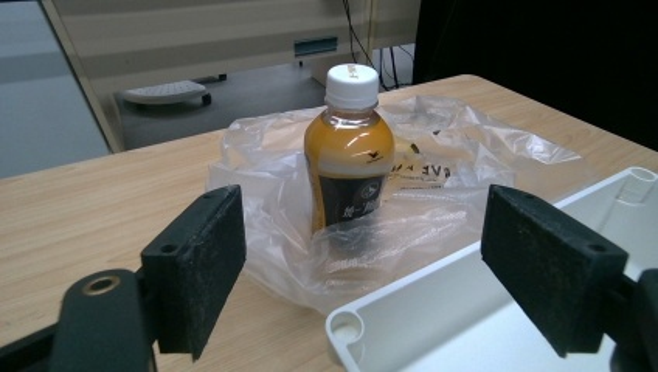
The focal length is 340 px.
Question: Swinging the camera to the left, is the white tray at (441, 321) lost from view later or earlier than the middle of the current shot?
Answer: Earlier.

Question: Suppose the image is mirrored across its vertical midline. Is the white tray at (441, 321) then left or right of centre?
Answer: Left.

